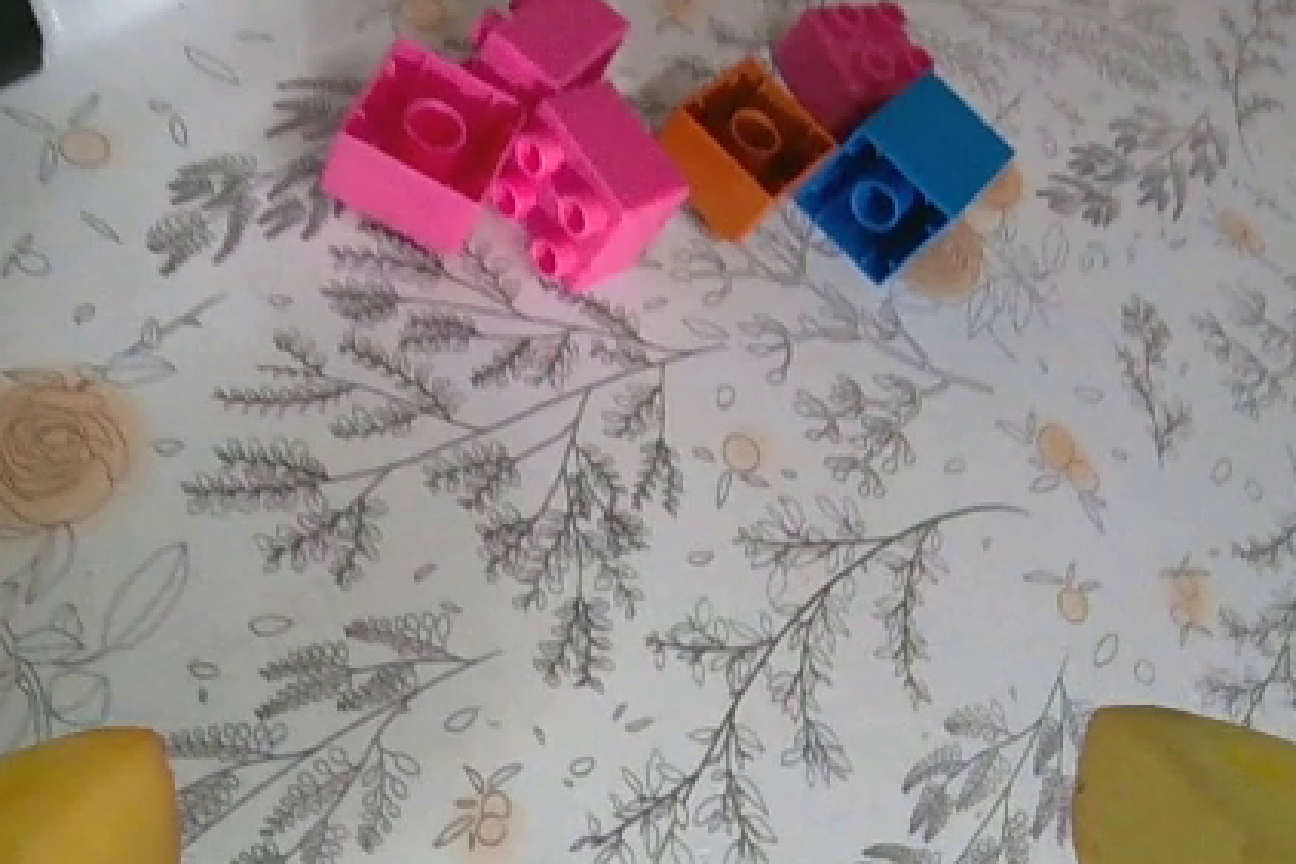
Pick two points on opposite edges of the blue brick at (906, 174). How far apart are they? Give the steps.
True span ≈ 4.7 cm
Opposite edges: (836, 245), (970, 110)
Span in pixels = √((970 − 836)² + (245 − 110)²) = 190 px
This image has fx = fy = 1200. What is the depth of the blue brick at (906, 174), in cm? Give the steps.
Depth = focal length × true span ÷ span in pixels = 1200 × 4.7 ÷ 190 = 29.7 cm
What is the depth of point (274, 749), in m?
0.194
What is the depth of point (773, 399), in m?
0.272
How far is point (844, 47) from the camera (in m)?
0.315
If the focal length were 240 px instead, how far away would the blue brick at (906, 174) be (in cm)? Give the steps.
Depth = focal length × true span ÷ span in pixels = 240 × 4.7 ÷ 190 = 5.9 cm
